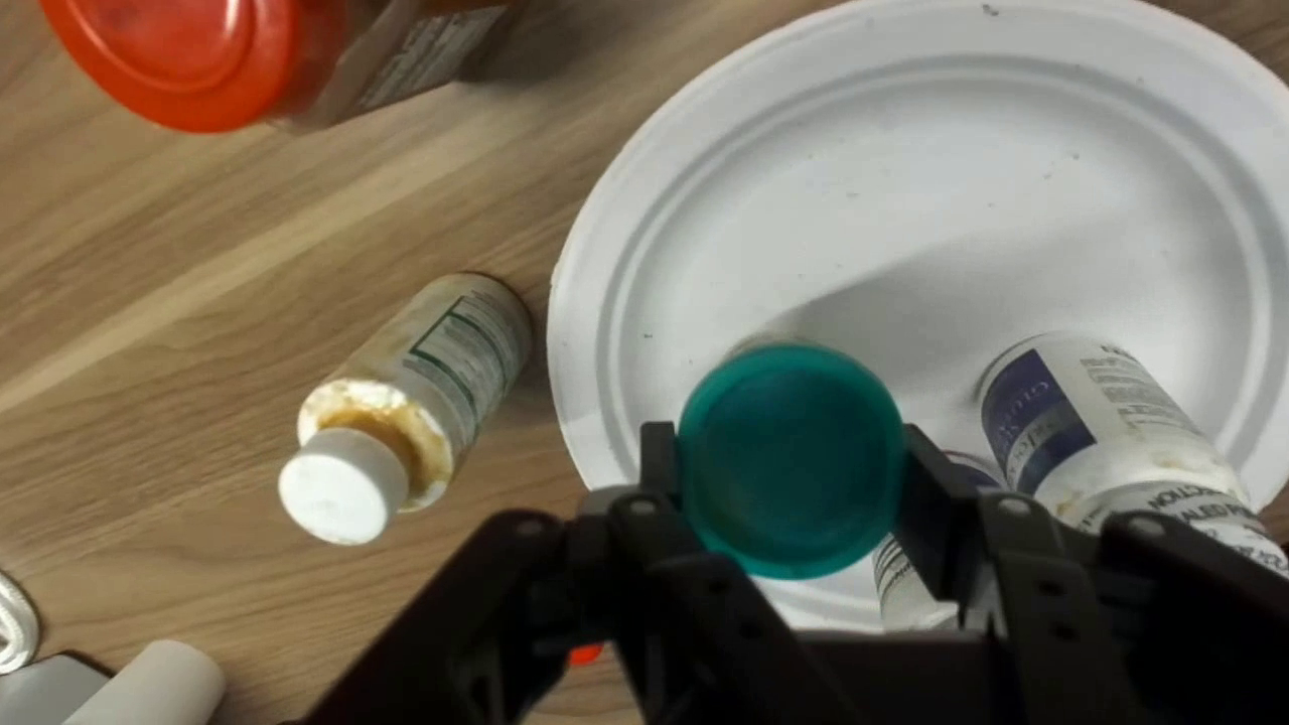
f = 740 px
Pulling the orange-lidded jar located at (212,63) toward the side edge of the photo it's farthest from: right or left?
=> right
If someone accidentally deleted half the image and the orange-lidded jar vanished, which half went, right or left?
=> left
If a depth cutoff kept only the closer of the white bottle located at (396,411) and the orange-lidded jar, would the white bottle located at (396,411) be cut out?
=> yes
Which side edge of the image, right or left, would the white bottle located at (396,411) reach first if pushed sideways along the shortest route out?
=> left
